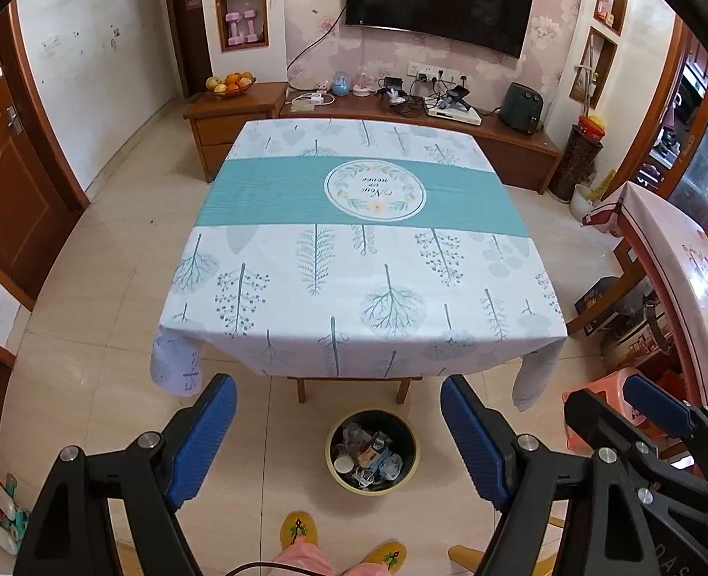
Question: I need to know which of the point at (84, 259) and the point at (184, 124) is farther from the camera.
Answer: My answer is the point at (184, 124).

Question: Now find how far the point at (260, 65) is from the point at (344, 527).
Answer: It's about 7.2 ft.

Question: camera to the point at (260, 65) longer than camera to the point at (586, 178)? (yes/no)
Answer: no

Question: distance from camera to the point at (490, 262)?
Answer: It's about 1.7 ft away.

